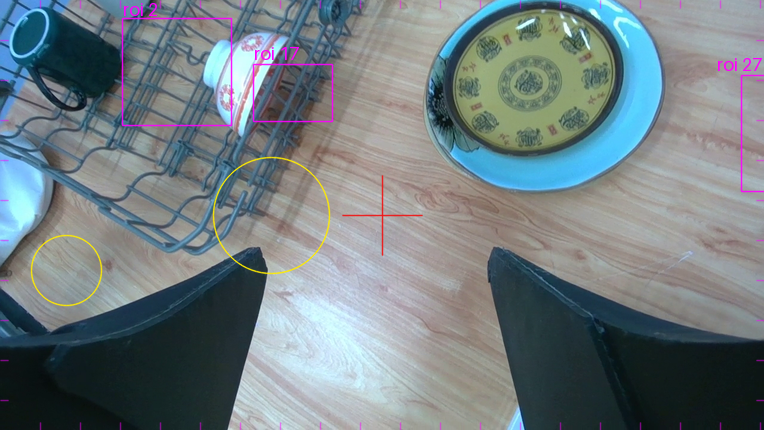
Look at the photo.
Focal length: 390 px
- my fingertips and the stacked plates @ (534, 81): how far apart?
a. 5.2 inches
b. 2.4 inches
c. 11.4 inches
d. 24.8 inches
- c
